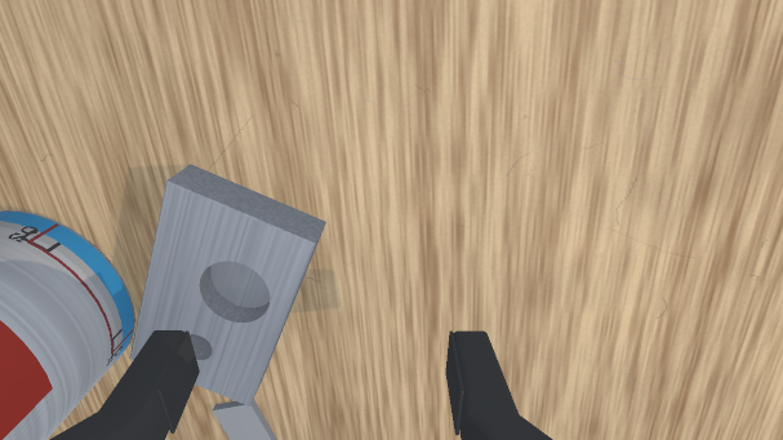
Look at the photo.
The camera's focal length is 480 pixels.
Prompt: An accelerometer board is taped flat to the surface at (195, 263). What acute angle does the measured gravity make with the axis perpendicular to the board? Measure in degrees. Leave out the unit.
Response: 0

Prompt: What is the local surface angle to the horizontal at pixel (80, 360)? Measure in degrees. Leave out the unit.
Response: 90

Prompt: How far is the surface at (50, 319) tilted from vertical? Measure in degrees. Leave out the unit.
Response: 0

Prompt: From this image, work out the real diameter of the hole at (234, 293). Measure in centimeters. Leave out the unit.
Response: 2.2

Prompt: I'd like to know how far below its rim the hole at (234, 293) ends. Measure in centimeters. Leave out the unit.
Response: 0.8

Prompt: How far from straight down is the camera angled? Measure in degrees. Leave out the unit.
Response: 26

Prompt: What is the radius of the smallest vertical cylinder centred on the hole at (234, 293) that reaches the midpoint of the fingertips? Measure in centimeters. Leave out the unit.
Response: 3.2

